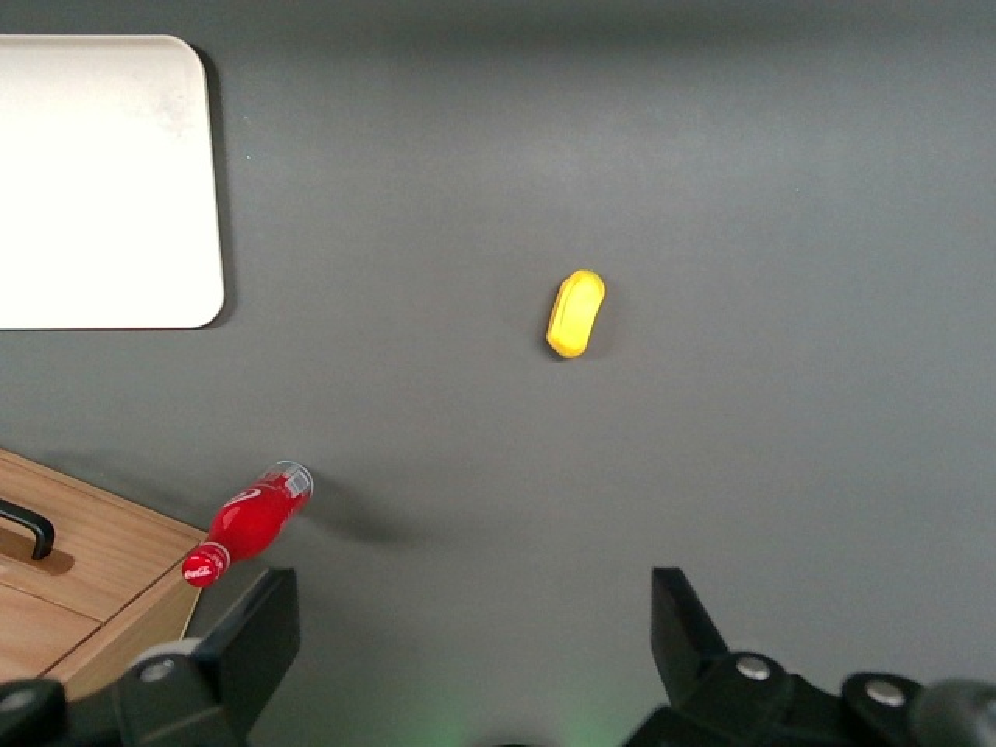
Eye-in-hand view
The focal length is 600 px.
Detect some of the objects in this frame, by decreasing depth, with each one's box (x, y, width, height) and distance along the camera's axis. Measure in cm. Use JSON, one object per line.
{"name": "white rectangular tray", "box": [0, 36, 224, 294], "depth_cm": 57.2}
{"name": "yellow plastic object", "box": [546, 269, 59, 89], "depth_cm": 55.4}
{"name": "red soda bottle", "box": [182, 461, 131, 126], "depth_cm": 50.7}
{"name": "wooden drawer cabinet", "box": [0, 450, 204, 249], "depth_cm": 50.6}

